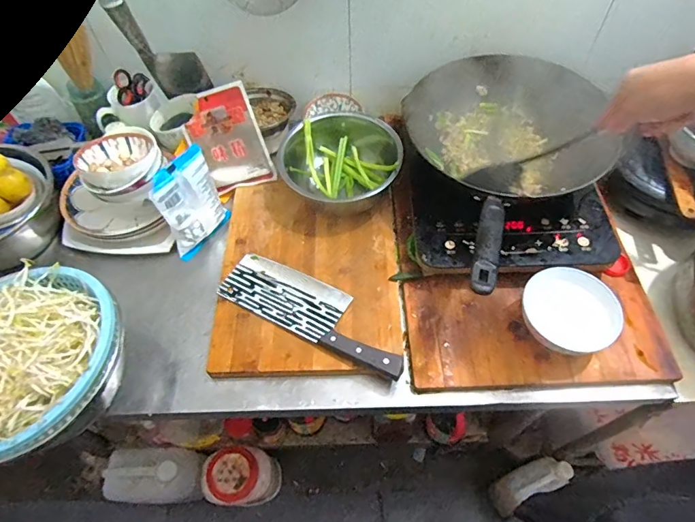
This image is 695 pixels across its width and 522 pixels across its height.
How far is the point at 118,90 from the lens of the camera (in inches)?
32.24

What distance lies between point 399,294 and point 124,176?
1.494 feet

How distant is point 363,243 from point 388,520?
0.917 metres

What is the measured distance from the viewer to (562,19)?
806mm

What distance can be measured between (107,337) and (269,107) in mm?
529

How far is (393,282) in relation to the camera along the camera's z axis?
0.696m

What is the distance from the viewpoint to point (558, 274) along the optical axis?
61.5 centimetres

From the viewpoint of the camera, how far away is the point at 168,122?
2.768ft

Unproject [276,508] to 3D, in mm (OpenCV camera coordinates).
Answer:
(-208, 718, 1294)

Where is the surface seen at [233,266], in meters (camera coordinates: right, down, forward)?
(-0.184, 0.009, 0.718)

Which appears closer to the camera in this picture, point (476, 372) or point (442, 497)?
point (476, 372)

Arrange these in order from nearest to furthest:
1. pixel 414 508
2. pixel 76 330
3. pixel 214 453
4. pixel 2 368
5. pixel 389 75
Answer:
pixel 2 368, pixel 76 330, pixel 389 75, pixel 214 453, pixel 414 508

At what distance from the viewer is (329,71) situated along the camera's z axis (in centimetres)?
86.8

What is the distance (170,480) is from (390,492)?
616mm

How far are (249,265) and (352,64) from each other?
0.445 m

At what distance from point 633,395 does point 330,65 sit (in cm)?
74.7

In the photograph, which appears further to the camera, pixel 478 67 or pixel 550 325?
pixel 478 67

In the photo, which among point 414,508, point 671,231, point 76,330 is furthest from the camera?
point 414,508

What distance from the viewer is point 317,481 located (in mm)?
1280

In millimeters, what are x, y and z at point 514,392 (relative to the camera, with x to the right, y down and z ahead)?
(234, 184, 620)

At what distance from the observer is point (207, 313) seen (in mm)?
712

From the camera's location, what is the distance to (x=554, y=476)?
1.092 m

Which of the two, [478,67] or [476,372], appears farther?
[478,67]
